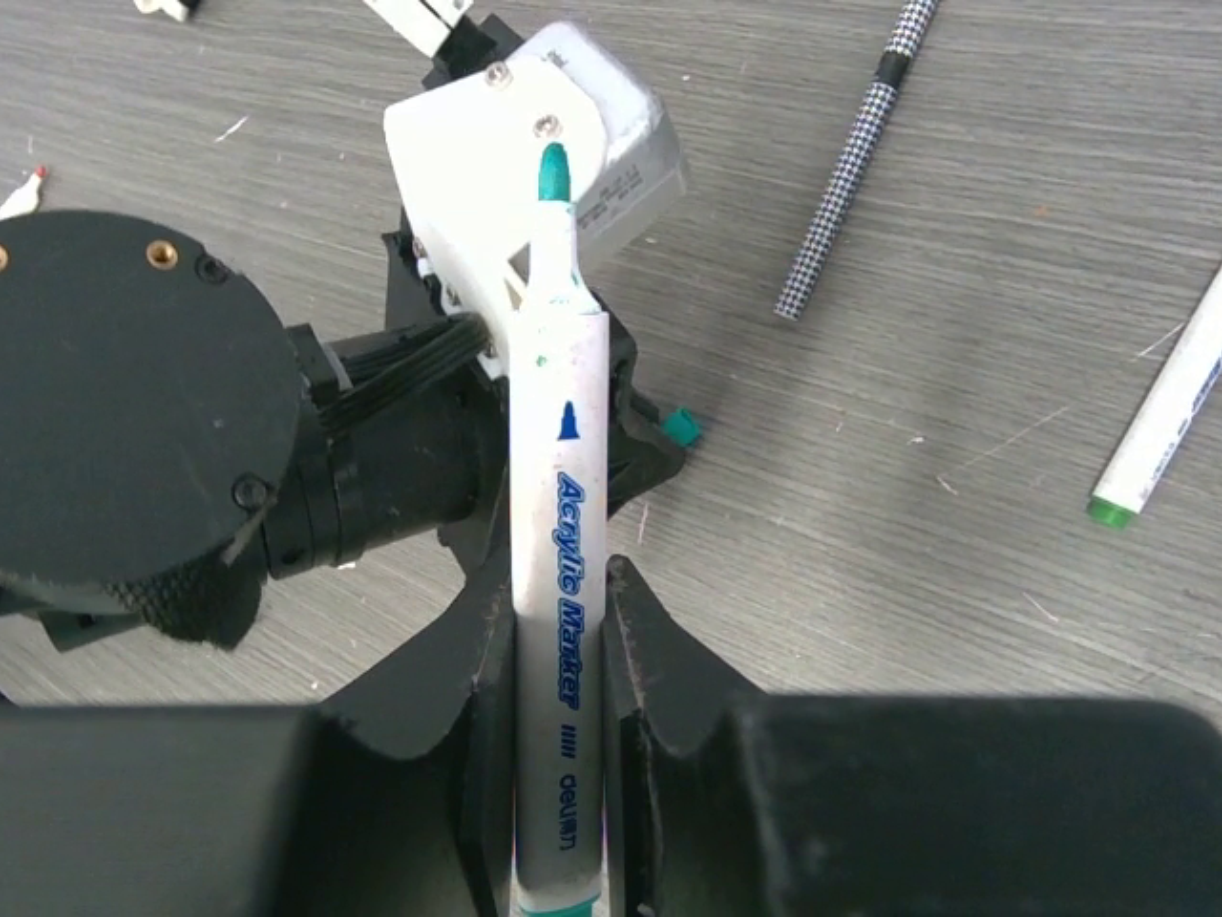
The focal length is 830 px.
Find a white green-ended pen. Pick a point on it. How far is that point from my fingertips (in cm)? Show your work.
Where the fingertips would meet: pixel (557, 569), depth ≈ 14.9 cm
White green-ended pen: pixel (558, 329), depth ≈ 10.1 cm
Ahead = object depth - fingertip depth = 10.1 - 14.9 = -4.8 cm
Right of the fingertips ≈ 0.1 cm
Down from the fingertips ≈ -3.5 cm
Total distance = √(ahead² + right² + down²) = √((-4.8)² + 0.1² + (-3.5)²) = 5.9 cm
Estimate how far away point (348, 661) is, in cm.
39.0
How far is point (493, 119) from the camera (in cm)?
15.9
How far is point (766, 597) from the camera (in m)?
0.301
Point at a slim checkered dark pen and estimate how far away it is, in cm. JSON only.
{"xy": [902, 48], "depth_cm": 27.7}
